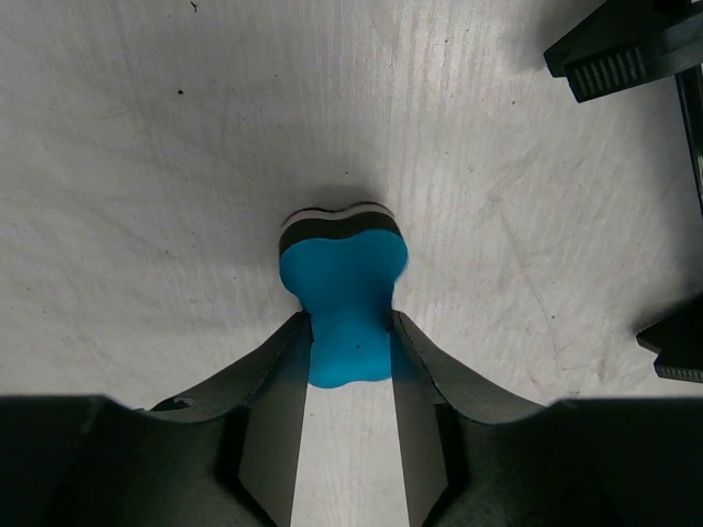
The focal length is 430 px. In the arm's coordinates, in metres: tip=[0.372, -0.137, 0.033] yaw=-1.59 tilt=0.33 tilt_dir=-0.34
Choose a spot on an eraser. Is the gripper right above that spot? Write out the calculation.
Eraser: pixel (344, 281)
Spot straight below the gripper: (349, 319)
Offset right in the image ≈ -0.002 m
Offset up in the image ≈ 0.020 m
Image right, in the arm's axes = (cos(yaw), sin(yaw)) = (cos(-1.59), sin(-1.59)) = (-0.019, -1.000)
Image up, in the arm's axes = (-sin(yaw), cos(yaw)) = (1.000, -0.019)
Move = offset right × image right + offset up × image up = -0.002 × (-0.019, -1.000) + 0.020 × (1.000, -0.019) = (0.020, 0.002) m
Target = tip + move = (0.372, -0.137) + (0.020, 0.002) = (0.392, -0.135) m
Length of the move = √(0.020² + 0.002²) = 0.02010 m
Lined up (within 0.02 m)? 0.02010 ≥ 0.02, so no
